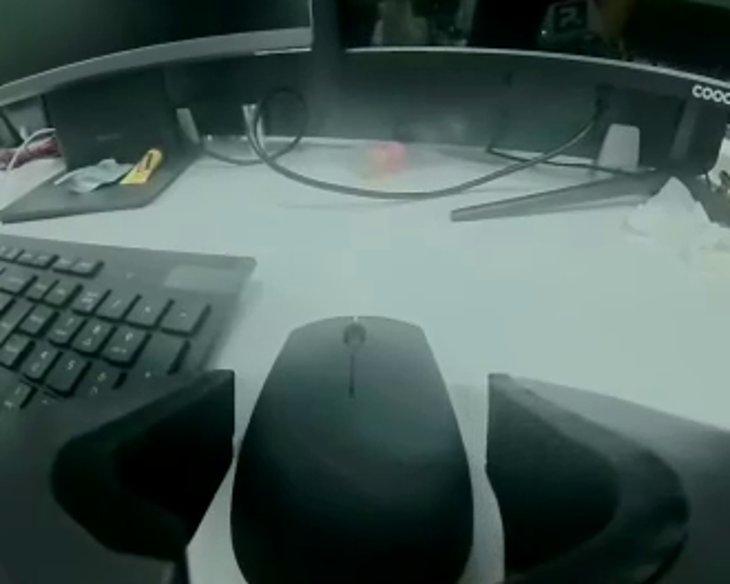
[request] Guess how far the white desk located at (622, 288) is from the lens. In centimetres, please. Reply in plain English.
[reply] Roughly 17 centimeters from the viewpoint.
[request] What is the depth value of the spot at pixel (543, 405)? In centimetres, please. Reply in plain English.
[reply] Approximately 9 centimeters.
[request] Between the spot at pixel (286, 21) and the black mouse located at (352, 483), which is nearer the lens? Reply in plain English.
[reply] The black mouse located at (352, 483) is closer to the camera.
